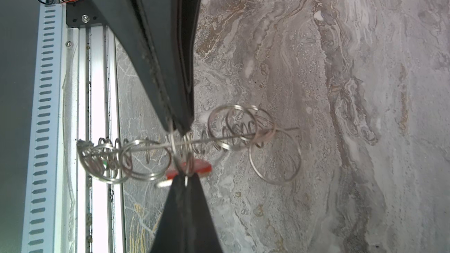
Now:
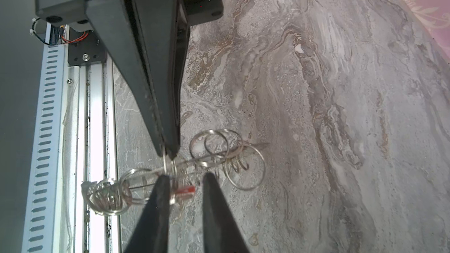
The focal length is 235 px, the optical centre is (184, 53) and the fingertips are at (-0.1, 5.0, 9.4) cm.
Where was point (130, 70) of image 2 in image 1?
[120, 22]
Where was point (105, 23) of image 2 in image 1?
out of view
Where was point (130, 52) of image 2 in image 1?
out of view
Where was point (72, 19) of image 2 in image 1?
out of view
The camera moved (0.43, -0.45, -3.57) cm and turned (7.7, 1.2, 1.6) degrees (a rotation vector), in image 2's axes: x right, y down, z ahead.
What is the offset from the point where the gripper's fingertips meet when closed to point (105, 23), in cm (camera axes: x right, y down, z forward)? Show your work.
In image 1: out of view, so can't triangulate
Depth by eye ≈ 11.4 cm
Right of the camera = (x - centre x) · depth / focal length = (105 - 184) · 11.4 / 235 = -3.8 cm
Down from the camera = (y - centre y) · depth / focal length = (23 - 53) · 11.4 / 235 = -1.5 cm
Offset = (right, down, depth) - fingertips = (-3.8, -1.5, 11.4) - (-0.1, 5.0, 9.4) = (-3.7, -6.5, 2.0) cm
Between the fingers? no
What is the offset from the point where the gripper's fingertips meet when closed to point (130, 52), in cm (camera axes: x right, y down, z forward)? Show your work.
In image 1: out of view, so can't triangulate
Depth by eye ≈ 11.4 cm
Right of the camera = (x - centre x) · depth / focal length = (130 - 184) · 11.4 / 235 = -2.6 cm
Down from the camera = (y - centre y) · depth / focal length = (52 - 53) · 11.4 / 235 = 0.0 cm
Offset = (right, down, depth) - fingertips = (-2.6, 0.0, 11.4) - (-0.1, 5.0, 9.4) = (-2.5, -5.0, 2.0) cm
Between the fingers? no
